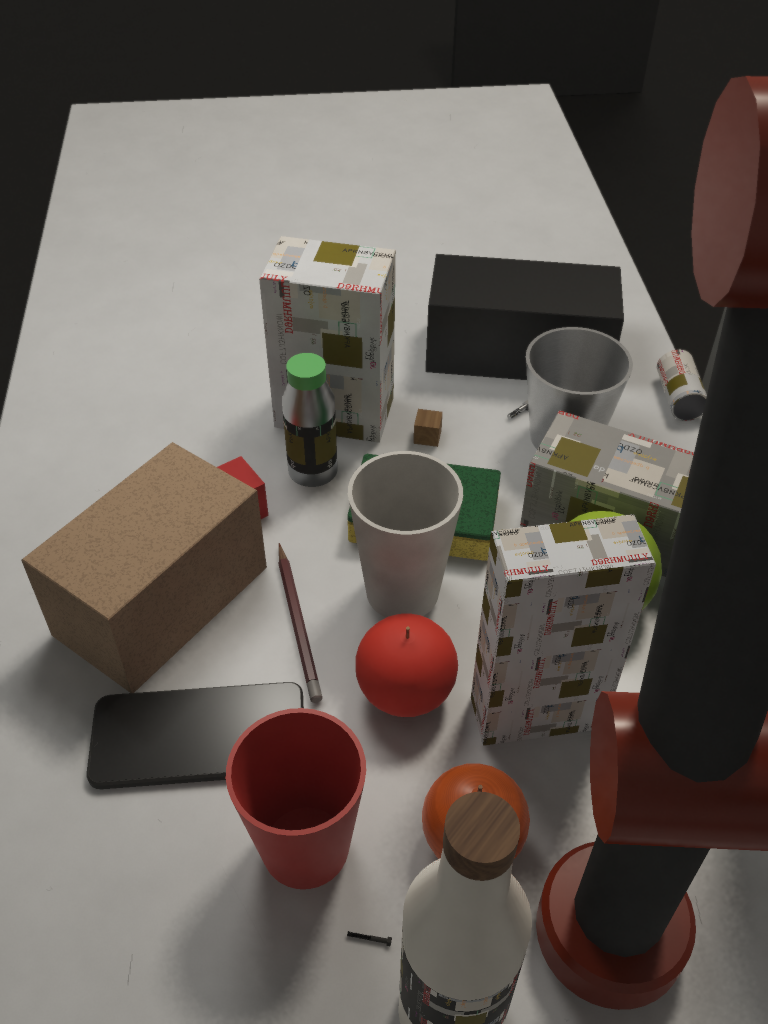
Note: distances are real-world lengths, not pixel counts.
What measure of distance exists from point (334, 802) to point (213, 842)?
0.08 m

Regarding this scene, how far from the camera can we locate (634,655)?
737mm

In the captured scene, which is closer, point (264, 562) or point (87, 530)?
point (87, 530)

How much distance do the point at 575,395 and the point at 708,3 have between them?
348.9 centimetres

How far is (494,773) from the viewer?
0.61 m

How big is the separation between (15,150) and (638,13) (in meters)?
1.86

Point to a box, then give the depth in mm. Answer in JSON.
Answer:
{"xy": [334, 326], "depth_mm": 804}

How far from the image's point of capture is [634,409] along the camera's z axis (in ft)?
3.02

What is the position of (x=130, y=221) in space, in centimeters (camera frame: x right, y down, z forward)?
(-28.2, -32.3, 112.7)

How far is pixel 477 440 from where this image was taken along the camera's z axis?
0.89m

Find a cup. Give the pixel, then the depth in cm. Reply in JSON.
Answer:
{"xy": [298, 792], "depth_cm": 64.0}

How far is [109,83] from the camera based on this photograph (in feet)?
10.50

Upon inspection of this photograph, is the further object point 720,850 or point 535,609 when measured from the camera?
point 720,850

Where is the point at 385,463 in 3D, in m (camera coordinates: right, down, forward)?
(0.001, -0.034, 0.722)

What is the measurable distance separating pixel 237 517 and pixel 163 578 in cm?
7.3

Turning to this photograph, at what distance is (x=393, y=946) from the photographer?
597 mm

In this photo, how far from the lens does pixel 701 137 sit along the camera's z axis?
297.8 cm

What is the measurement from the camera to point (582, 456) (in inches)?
30.45

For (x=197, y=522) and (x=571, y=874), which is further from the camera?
(x=197, y=522)
